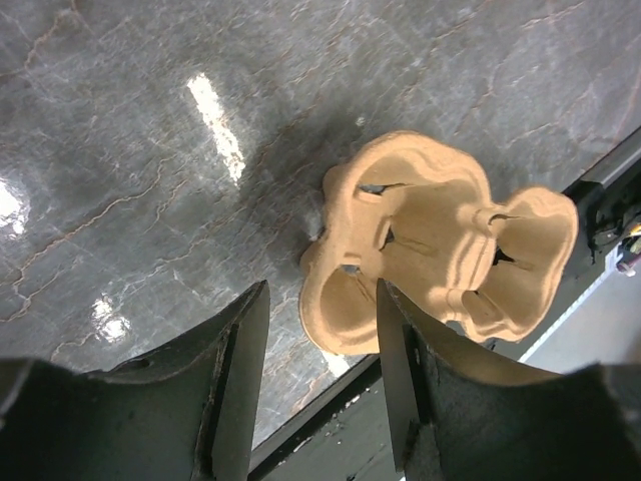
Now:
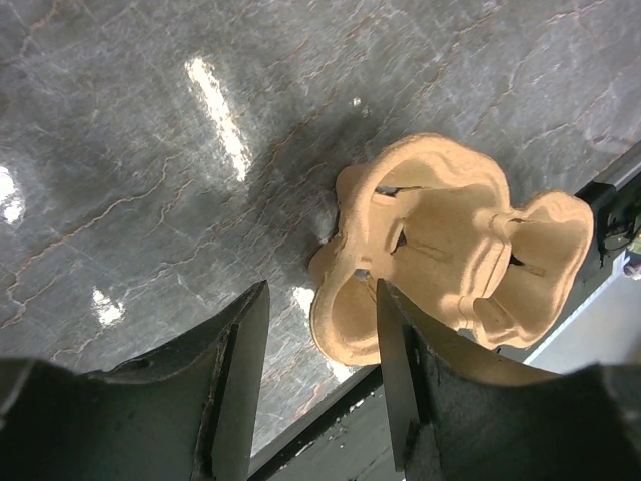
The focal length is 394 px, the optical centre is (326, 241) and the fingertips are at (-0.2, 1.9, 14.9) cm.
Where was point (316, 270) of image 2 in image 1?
[307, 265]
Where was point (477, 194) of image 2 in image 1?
[458, 190]
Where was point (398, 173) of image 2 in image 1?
[380, 170]
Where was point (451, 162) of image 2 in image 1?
[429, 158]
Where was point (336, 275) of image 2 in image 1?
[322, 266]
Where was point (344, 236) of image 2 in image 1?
[328, 229]
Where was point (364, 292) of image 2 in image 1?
[353, 286]
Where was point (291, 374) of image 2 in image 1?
[287, 369]
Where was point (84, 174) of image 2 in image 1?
[84, 176]
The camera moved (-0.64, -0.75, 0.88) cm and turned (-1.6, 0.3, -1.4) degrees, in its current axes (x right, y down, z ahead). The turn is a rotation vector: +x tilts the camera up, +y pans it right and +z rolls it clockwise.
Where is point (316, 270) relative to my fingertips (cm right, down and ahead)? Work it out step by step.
In image 1: (307, 265)
Lens distortion: small
With the camera's turn undone = (307, 265) rotated by (1.6, -0.3, 1.4) degrees = (305, 253)
Shift in y = 253 - 270 = -17 px
Pixels from centre = 253 - 241 = 12 px
Depth = (focal length × move down - pixels from centre × move ahead) / shift = (394 × (-0.75) - 12 × 0.88) / (-17) = (-295.5 - 10.56) / (-17) = -306.06 / (-17) = 18.0 cm
Right of the camera = (x - centre x) × depth / focal length = (316 - 326) × 18.0 / 394 = -0.5 cm
Down from the camera = (y - centre y) × depth / focal length = (270 - 241) × 18.0 / 394 = 1.3 cm
Offset = (right, down, depth) - fingertips = (-0.5, 1.3, 18.0) - (-0.2, 1.9, 14.9) = (-0.3, -0.6, 3.1) cm
Would the fingertips close on that exact spot? no
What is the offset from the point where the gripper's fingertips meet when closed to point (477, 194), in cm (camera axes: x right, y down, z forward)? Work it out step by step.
In image 1: (458, 190)
Lens distortion: small
With the camera's turn undone = (458, 190) rotated by (1.6, -0.3, 1.4) degrees = (458, 182)
Shift in x = 458 - 477 = -19 px
Pixels from centre = 458 - 326 = 132 px
Depth = (focal length × move right - pixels from centre × move ahead) / shift = (394 × (-0.64) - 132 × 0.88) / (-19) = (-252.16 - 116.16) / (-19) = -368.32 / (-19) = 19.4 cm
Right of the camera = (x - centre x) × depth / focal length = (477 - 326) × 19.4 / 394 = 7.4 cm
Down from the camera = (y - centre y) × depth / focal length = (194 - 241) × 19.4 / 394 = -2.3 cm
Offset = (right, down, depth) - fingertips = (7.4, -2.3, 19.4) - (-0.2, 1.9, 14.9) = (7.6, -4.2, 4.5) cm
Would the fingertips close on that exact spot? no
